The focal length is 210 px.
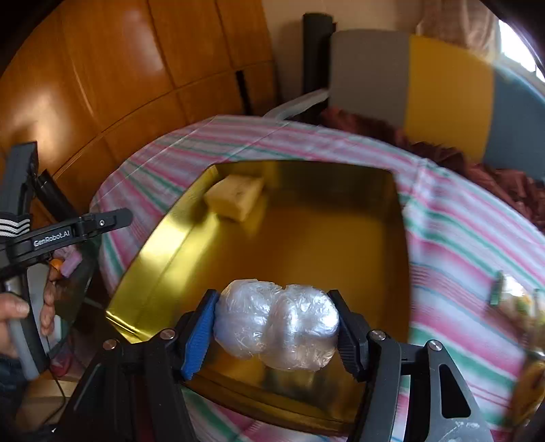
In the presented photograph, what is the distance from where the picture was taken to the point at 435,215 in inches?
9.25

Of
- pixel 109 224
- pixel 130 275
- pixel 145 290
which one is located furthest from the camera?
pixel 145 290

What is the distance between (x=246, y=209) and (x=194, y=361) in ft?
0.774

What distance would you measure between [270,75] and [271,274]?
138.2 centimetres

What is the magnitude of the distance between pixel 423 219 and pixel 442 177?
146 mm

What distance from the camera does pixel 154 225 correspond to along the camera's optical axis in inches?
12.92

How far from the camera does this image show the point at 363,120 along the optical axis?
471 millimetres

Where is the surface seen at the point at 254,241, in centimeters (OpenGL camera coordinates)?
(-2.1, -0.5, -25.9)

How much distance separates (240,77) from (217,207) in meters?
1.072

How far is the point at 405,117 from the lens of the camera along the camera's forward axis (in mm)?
630

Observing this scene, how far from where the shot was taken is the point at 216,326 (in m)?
0.098

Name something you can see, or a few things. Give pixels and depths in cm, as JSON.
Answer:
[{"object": "shiny gold rectangular box", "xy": [164, 258], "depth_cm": 25.0}]

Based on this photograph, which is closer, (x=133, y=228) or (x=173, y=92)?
(x=133, y=228)

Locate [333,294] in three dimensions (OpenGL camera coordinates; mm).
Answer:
(34, -31, -108)

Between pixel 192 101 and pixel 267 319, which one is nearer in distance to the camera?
pixel 267 319

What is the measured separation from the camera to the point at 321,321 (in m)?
0.090

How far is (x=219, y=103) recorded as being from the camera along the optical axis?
0.926m

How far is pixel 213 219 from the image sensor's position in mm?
300
